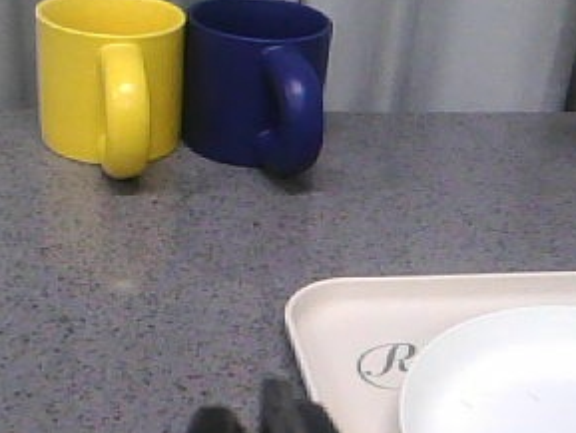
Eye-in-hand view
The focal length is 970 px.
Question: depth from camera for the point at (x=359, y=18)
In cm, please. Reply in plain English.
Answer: The point at (x=359, y=18) has a depth from the camera of 66.3 cm.

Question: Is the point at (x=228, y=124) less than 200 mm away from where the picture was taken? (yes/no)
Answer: No.

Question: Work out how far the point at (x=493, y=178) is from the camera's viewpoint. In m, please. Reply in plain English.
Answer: The camera sees the point at (x=493, y=178) at a depth of 0.615 m.

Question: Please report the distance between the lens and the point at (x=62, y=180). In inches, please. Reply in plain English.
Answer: Relative to the camera, the point at (x=62, y=180) sits at a depth of 22.1 in.

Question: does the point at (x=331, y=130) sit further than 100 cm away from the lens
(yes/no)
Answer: No.

